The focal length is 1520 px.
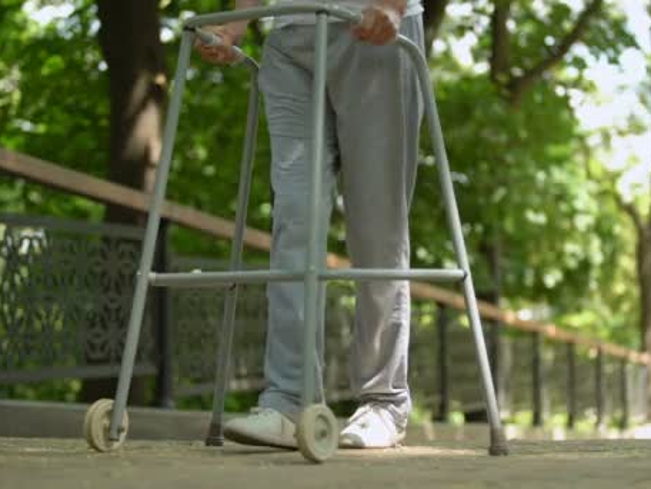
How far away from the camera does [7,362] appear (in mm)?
5815

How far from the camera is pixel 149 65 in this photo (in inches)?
411

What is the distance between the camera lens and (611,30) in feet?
47.5

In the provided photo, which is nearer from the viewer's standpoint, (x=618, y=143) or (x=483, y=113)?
(x=483, y=113)

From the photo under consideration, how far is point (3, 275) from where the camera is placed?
19.7 feet

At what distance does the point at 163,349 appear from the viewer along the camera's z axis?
7.33 metres

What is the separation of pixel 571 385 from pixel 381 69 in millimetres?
14955

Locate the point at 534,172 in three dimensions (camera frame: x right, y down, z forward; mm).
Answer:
(2039, -703, 14784)

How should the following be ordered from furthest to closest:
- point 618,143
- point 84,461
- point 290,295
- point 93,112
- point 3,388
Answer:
point 618,143, point 3,388, point 93,112, point 290,295, point 84,461

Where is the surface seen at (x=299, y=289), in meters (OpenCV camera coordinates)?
(-0.06, 0.11, 3.65)

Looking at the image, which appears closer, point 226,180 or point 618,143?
point 226,180

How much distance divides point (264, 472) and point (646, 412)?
81.2 feet

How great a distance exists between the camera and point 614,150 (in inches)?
1100

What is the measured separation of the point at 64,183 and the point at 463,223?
9.66 metres

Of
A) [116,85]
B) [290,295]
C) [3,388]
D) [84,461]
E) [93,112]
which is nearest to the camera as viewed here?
[84,461]

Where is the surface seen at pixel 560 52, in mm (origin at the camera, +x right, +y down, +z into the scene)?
(2513, -2056, 16227)

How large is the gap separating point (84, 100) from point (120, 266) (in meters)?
6.57

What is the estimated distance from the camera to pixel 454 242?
3.46 meters

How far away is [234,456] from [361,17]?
100 cm

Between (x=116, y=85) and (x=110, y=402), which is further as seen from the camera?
(x=116, y=85)

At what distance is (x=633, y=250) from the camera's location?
1521 inches

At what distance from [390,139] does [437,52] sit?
16.6 metres

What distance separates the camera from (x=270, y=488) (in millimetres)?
2454
